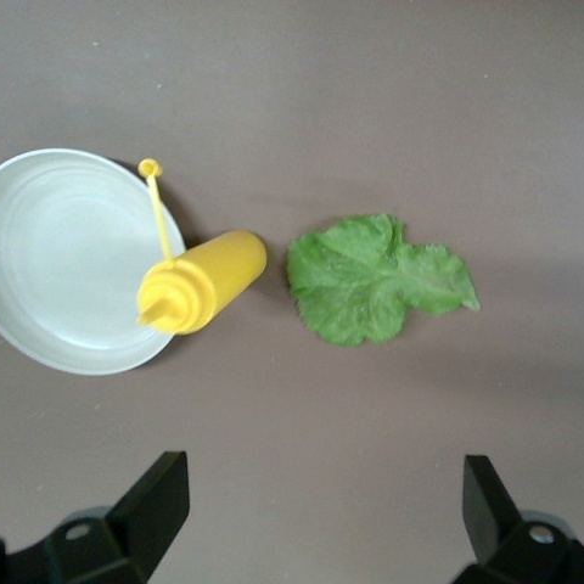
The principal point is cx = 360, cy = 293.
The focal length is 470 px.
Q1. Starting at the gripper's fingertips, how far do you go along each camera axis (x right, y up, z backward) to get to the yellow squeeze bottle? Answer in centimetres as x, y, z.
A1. (-9.1, 6.3, -11.0)

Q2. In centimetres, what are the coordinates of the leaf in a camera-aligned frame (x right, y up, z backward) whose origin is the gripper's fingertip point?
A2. (0.7, 7.2, -24.4)

